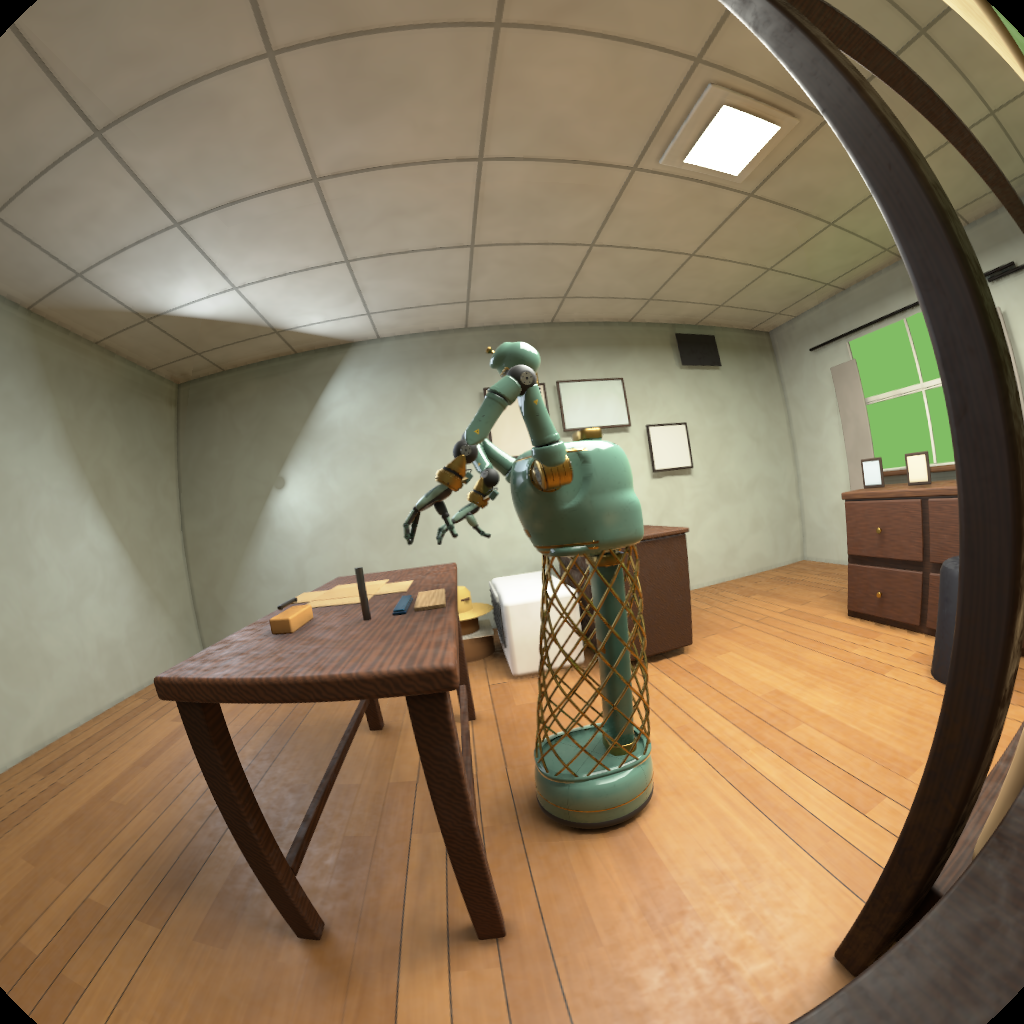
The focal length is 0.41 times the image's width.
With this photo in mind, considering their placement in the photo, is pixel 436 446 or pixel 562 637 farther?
pixel 436 446

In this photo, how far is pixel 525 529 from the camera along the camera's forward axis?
117.0 cm

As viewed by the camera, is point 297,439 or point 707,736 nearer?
point 707,736

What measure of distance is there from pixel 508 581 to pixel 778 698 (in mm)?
1962

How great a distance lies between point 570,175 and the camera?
168.3cm

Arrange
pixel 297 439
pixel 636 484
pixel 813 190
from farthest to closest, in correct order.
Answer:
pixel 636 484, pixel 297 439, pixel 813 190

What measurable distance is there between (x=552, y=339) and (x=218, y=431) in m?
3.272

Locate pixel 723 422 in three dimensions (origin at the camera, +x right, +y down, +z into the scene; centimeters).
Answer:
(217.3, -92.0, 388.9)

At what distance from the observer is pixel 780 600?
289.4cm

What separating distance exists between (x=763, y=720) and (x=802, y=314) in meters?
4.138

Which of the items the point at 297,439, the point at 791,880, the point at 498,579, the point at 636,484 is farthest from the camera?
the point at 636,484

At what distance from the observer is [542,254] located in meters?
2.479

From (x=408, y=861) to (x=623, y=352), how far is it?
4064 millimetres

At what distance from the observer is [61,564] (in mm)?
1596

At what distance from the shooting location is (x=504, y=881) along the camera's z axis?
0.854m

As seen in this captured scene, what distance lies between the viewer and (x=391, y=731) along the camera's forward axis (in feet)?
6.041

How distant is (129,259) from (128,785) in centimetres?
272.2

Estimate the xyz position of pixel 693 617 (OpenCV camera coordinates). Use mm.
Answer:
(1409, 819, 2993)

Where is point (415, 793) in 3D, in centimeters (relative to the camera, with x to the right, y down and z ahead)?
(-36.6, 106.7, 132.1)

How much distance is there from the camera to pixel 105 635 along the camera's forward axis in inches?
75.57

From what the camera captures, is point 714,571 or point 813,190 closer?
point 813,190

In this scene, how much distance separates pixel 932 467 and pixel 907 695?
7.443ft

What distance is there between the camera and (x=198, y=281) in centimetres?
185.2
